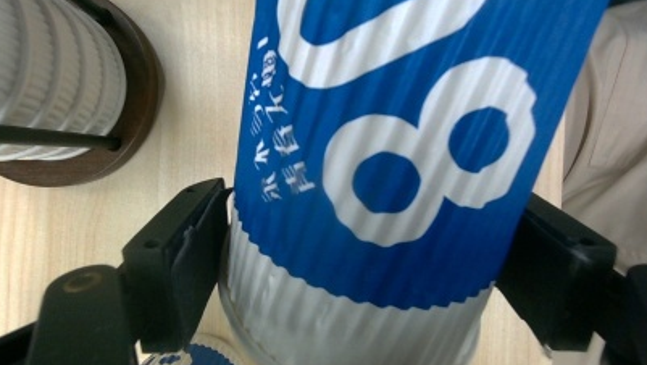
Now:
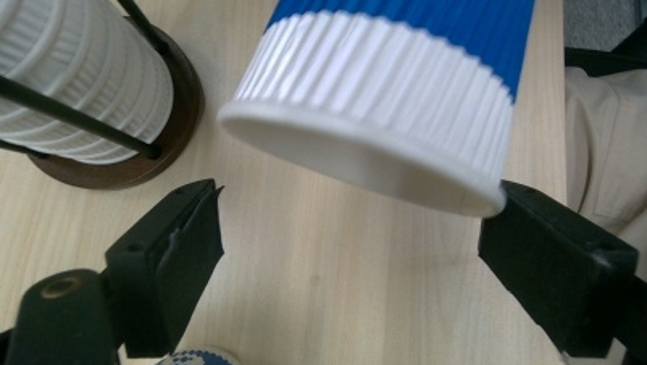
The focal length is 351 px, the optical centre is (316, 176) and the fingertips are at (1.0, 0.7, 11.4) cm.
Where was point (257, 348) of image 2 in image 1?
[246, 332]
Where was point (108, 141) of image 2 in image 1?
[70, 147]
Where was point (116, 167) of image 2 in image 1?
[74, 162]
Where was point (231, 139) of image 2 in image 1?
[200, 120]
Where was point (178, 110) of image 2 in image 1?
[133, 93]
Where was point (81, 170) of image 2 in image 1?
[35, 167]
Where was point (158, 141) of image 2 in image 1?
[116, 130]
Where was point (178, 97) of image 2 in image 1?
[131, 77]
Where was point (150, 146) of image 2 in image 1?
[109, 138]
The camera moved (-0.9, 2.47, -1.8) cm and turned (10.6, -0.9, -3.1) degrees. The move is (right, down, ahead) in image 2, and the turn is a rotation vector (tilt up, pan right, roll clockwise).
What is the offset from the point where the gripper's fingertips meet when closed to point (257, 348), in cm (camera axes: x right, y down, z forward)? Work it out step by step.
In image 1: (246, 332)
Lens distortion: small
Without the rotation = (246, 332) rotated by (-10.6, 0.9, 3.1) degrees = (233, 413)
Shift in y = 413 − 348 = 65 px
Pixels from centre = 413 − 176 = 237 px
Depth = (focal length × move down − pixels from centre × move ahead) ÷ shift = (351 × 2.47 − 237 × (-1.8)) ÷ 65 = (866.97 − (-426.6)) ÷ 65 = 1293.57 ÷ 65 = 19.9 cm
Right of the camera = (x − centre x) × depth ÷ focal length = (257 − 316) × 19.9 ÷ 351 = -3.3 cm
Down from the camera = (y − centre y) × depth ÷ focal length = (348 − 176) × 19.9 ÷ 351 = 9.8 cm
From the fingertips = (right, down, depth) − fingertips = (-3.3, 9.8, 19.9) − (1.0, 0.7, 11.4) = (-4.3, 9.1, 8.5) cm
Between the fingers? no
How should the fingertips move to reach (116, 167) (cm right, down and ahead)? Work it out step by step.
In image 1: (74, 162)
Lens distortion: small
Without the rotation = (74, 162) rotated by (-10.6, 0.9, 3.1) degrees = (80, 214)
Shift in y = 214 − 167 = 47 px
Pixels from centre = 214 − 176 = 38 px
Depth = (focal length × move down − pixels from centre × move ahead) ÷ shift = (351 × 2.47 − 38 × (-1.8)) ÷ 47 = (866.97 − (-68.4)) ÷ 47 = 935.37 ÷ 47 = 19.9 cm
Right of the camera = (x − centre x) × depth ÷ focal length = (116 − 316) × 19.9 ÷ 351 = -11.3 cm
Down from the camera = (y − centre y) × depth ÷ focal length = (167 − 176) × 19.9 ÷ 351 = -0.5 cm
From the fingertips = (right, down, depth) − fingertips = (-11.3, -0.5, 19.9) − (1.0, 0.7, 11.4) = (-12.3, -1.2, 8.5) cm
Between the fingers? no
